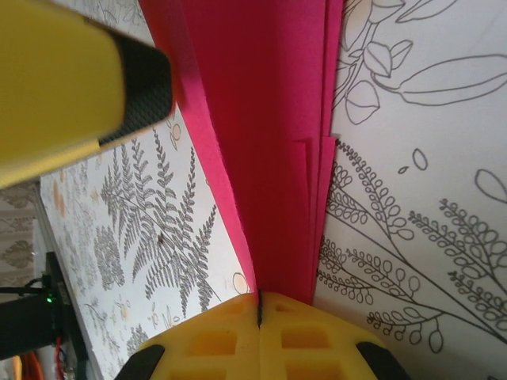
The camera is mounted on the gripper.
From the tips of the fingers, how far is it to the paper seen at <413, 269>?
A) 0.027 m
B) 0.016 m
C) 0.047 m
C
